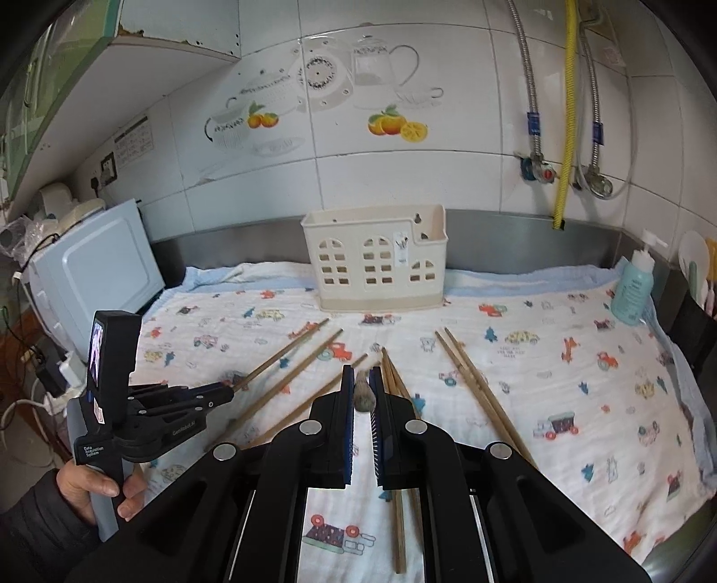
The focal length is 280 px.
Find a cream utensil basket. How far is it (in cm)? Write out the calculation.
Pixel: (374, 258)
Endpoints: (311, 264), (445, 254)
Span in pixels = √((445 - 311)² + (264 - 254)²) = 134 px
Actual span ≈ 18.7 cm
Distance from the camera = focal length · actual span / span in pixels = 280 · 18.7 / 134 = 39.1 cm
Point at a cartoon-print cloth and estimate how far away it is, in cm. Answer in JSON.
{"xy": [586, 385], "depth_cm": 23.7}
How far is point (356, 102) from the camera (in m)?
0.38
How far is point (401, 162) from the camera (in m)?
0.43
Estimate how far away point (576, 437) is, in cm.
18.9
